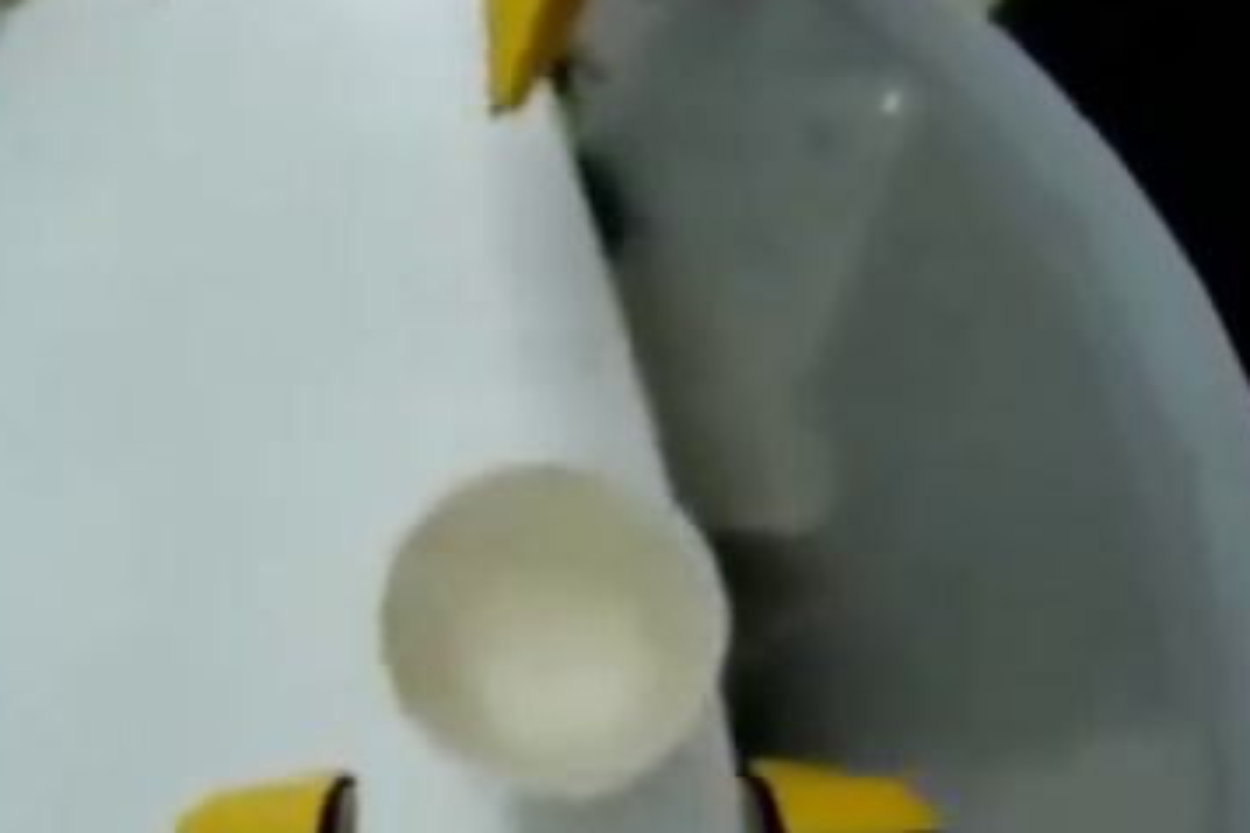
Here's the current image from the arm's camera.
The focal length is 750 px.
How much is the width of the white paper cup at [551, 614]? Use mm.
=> About 75 mm.
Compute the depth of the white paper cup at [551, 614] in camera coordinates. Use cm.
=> I'd estimate 16.1 cm.
